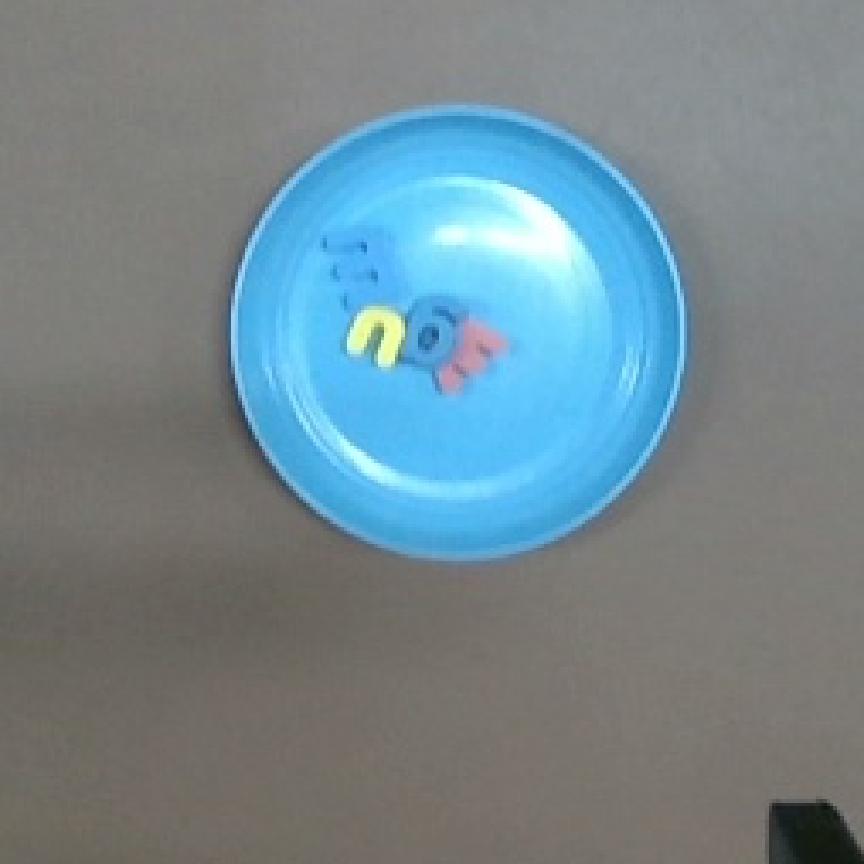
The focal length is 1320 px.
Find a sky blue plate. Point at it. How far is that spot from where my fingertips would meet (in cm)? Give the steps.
Where the fingertips would meet: pixel (383, 825), depth: about 16.4 cm
Sky blue plate: pixel (457, 331), depth: about 58.9 cm
Ahead = object depth - fingertip depth = 58.9 - 16.4 = 42.5 cm
Right of the fingertips: about 0.5 cm
Down from the fingertips: about -6.6 cm
Total distance = sqrt(ahead^2 + right^2 + down^2) = sqrt(42.5^2 + 0.5^2 + (-6.6)^2) = 43.0 cm
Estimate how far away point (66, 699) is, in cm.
60.8
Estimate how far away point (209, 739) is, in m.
0.611
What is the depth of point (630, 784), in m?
0.615
